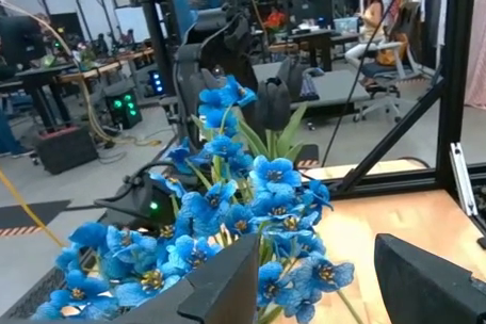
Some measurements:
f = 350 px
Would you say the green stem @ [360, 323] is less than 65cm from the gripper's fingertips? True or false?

True

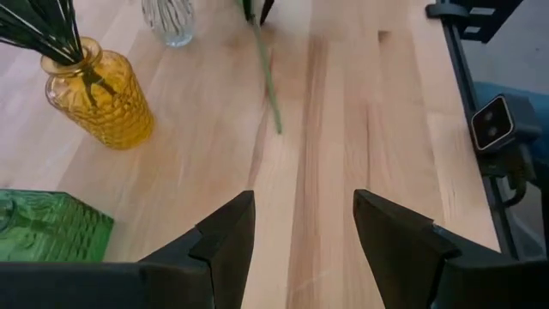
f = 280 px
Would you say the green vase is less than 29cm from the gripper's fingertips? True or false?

True

